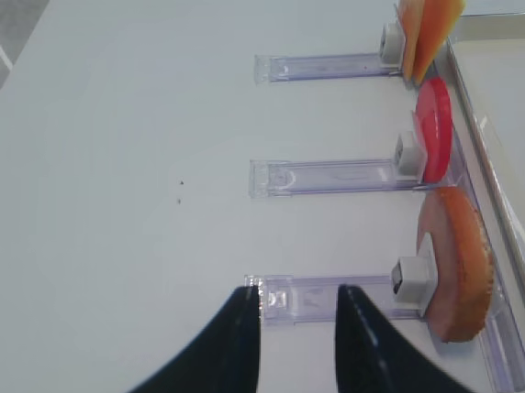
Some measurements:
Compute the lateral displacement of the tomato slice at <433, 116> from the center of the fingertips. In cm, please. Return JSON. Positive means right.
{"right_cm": 10.6}
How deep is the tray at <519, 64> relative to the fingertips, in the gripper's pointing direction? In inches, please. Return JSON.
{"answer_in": 15.0}
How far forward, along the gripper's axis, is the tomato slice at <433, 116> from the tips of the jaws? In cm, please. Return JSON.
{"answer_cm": 23.5}
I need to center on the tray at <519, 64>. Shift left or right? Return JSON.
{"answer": "right"}
